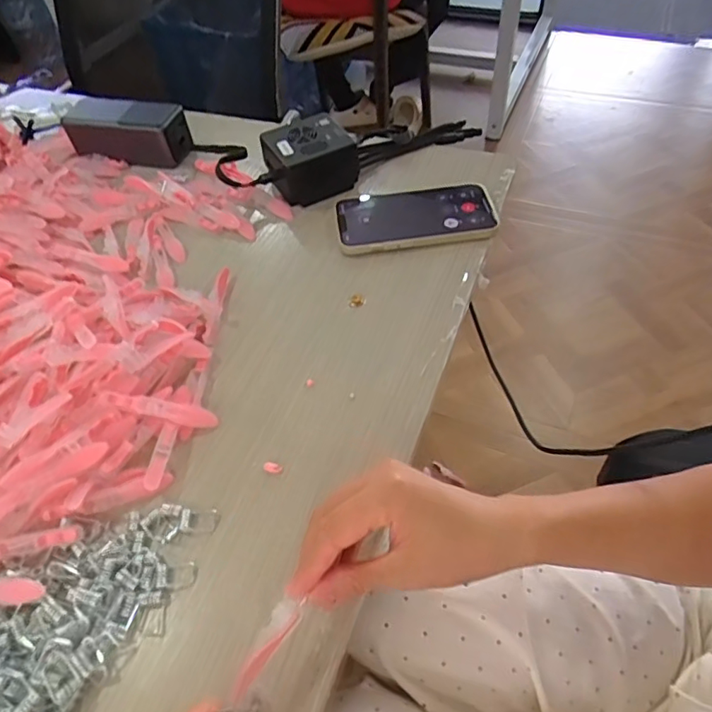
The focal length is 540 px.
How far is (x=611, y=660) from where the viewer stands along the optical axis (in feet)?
1.247

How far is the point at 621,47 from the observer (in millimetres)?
2315

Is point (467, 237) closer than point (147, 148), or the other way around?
point (467, 237)

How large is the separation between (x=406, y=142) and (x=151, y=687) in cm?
51.6

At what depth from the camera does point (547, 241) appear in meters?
1.567

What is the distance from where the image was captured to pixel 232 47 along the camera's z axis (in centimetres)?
166.2

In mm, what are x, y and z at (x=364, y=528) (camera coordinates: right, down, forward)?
(4, 86, 271)

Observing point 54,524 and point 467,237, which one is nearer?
point 54,524

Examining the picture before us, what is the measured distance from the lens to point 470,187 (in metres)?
0.515

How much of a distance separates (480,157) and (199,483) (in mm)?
422

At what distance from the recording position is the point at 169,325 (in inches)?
16.55

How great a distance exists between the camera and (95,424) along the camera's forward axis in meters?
0.364

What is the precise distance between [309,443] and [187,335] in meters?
0.127

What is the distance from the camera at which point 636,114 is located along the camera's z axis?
2.093 m

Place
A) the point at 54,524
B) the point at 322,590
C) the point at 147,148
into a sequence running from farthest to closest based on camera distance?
1. the point at 147,148
2. the point at 54,524
3. the point at 322,590

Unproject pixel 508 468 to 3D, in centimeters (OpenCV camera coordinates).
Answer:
(32.1, 23.8, 114.8)

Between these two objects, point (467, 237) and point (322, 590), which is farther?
point (467, 237)

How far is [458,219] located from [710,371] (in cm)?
111.0

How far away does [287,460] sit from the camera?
1.223 ft

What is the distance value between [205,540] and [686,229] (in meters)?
1.776

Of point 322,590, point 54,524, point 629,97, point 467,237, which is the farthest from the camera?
point 629,97

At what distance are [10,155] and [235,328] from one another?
397 mm

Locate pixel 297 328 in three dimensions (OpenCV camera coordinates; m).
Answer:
(-0.048, -0.023, 0.447)
